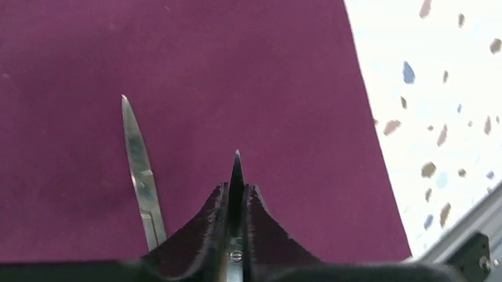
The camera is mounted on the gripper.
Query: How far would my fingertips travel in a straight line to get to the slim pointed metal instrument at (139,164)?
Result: 63 millimeters.
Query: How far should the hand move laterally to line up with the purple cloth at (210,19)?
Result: 17 millimeters to the left.
